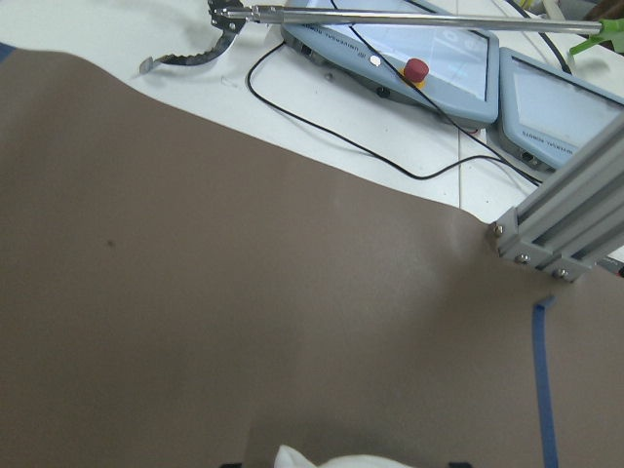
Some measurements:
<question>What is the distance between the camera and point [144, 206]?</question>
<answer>About 10.7 in.</answer>
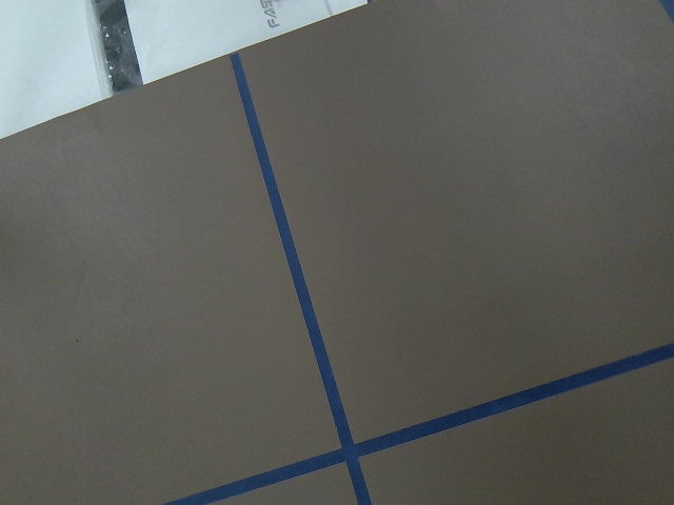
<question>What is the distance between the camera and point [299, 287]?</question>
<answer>About 16.8 in.</answer>
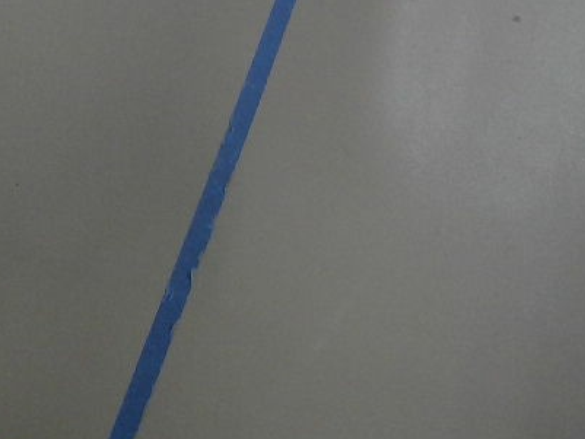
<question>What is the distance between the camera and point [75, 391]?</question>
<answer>About 10.7 in.</answer>
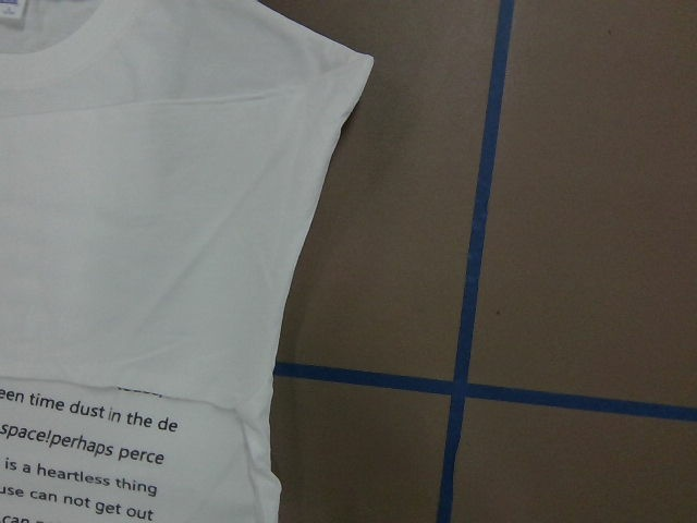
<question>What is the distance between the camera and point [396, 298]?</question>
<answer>About 14.1 in.</answer>
